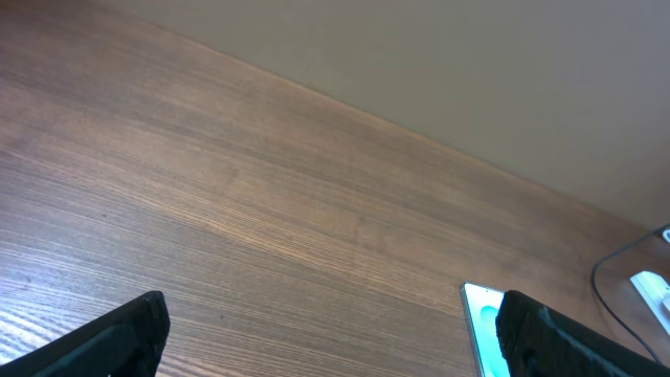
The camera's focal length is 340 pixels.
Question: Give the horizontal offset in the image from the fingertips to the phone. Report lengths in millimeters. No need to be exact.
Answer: The lateral shift required before the jaws line up with the phone is 178 millimetres to the right.

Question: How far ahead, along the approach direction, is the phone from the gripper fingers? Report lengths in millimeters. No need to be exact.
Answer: The axial distance from the jaws to the phone is 239 millimetres.

